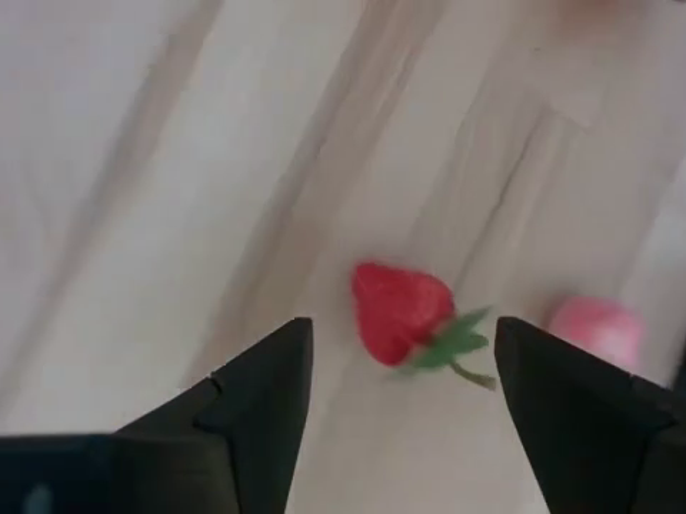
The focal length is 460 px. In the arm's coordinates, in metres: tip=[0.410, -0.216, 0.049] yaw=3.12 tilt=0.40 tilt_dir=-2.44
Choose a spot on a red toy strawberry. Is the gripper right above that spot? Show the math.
Red toy strawberry: at (415, 336)
Going straight down, the gripper lands at: (367, 315)
Offset right in the picture ≈ 0.012 m
Offset up in the picture ≈ -0.005 m
Picture right, in the arm's axes = (cos(yaw), sin(yaw)) = (cos(3.12), sin(3.12)) = (-1.000, 0.022)
Picture up, in the arm's axes = (-sin(yaw), cos(yaw)) = (-0.022, -1.000)
Move = offset right × picture right + offset up × picture up = 0.012 × (-1.000, 0.022) + (-0.005) × (-0.022, -1.000) = (-0.012, 0.005) m
New position = tip + move = (0.410, -0.216) + (-0.012, 0.005) = (0.398, -0.211) m
Distance to move = √((-0.012)² + 0.005²) = 0.013 m
Lined up (within 0.02 m)? 0.013 < 0.02, so yes
